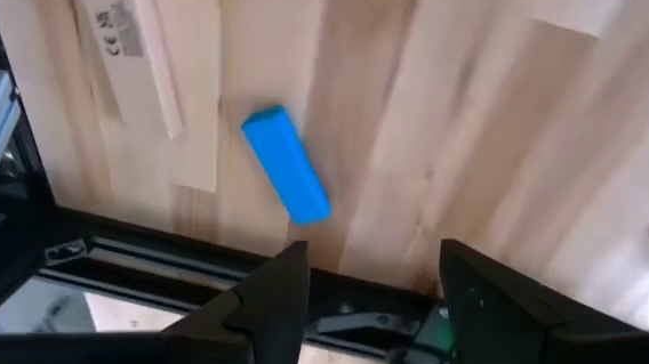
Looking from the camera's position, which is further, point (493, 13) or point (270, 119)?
point (270, 119)

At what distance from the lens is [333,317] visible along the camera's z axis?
27.7 centimetres

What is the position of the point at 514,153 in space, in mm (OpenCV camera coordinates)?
(110, -17, 209)

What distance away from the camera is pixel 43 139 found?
0.853 feet

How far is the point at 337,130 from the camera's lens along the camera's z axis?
22.1cm

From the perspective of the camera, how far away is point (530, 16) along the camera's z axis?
171 mm

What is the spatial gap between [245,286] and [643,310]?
0.32m

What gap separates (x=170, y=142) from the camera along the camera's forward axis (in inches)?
9.65

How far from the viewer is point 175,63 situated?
0.704 feet

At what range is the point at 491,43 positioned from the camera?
0.18 meters

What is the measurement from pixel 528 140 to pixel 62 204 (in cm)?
33.1

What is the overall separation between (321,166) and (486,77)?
0.351 ft

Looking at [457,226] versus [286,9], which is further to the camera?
[457,226]

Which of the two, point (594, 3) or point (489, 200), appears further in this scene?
point (489, 200)

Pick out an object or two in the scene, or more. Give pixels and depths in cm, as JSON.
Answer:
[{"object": "blue bar", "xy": [286, 166], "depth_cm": 22.7}]

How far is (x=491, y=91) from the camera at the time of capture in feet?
0.63

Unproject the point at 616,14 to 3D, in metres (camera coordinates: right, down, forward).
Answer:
(0.134, -0.077, 0.164)

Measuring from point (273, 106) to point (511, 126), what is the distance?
5.30 inches
